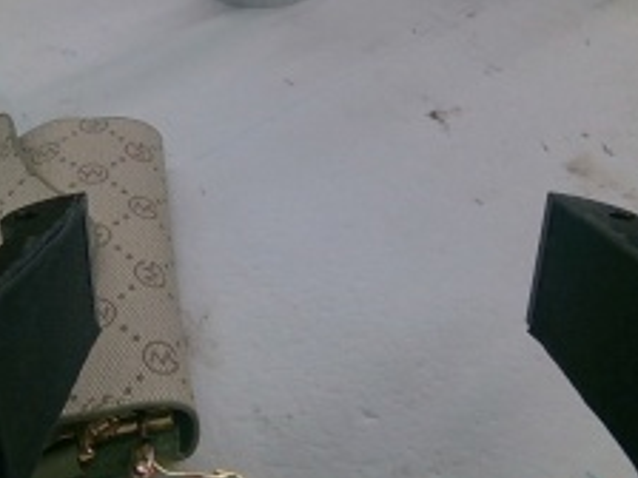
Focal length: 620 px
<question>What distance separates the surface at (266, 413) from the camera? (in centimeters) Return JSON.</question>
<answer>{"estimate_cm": 15.4}</answer>
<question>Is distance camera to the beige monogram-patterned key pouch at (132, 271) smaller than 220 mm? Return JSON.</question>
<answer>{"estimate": true}</answer>
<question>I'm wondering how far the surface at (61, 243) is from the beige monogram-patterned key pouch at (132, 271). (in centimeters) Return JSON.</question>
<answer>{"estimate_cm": 6.7}</answer>
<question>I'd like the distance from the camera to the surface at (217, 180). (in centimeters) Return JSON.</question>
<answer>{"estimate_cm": 20.7}</answer>
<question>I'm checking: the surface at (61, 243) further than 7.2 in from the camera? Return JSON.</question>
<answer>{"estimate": false}</answer>
